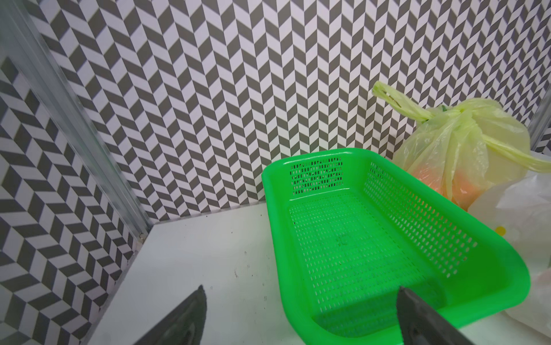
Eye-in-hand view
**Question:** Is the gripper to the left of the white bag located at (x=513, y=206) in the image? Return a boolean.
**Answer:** true

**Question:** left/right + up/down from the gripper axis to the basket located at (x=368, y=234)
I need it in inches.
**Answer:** 5.8 inches right, 6.3 inches down

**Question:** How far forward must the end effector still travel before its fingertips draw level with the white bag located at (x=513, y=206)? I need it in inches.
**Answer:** approximately 5.8 inches

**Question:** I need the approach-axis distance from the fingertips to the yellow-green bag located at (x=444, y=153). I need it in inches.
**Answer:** approximately 10.2 inches

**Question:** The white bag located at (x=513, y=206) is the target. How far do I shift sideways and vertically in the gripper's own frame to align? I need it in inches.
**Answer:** 11.4 inches right, 1.9 inches down

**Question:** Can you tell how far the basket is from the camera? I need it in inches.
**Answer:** approximately 14.6 inches

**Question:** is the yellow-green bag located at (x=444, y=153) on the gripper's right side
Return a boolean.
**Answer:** true

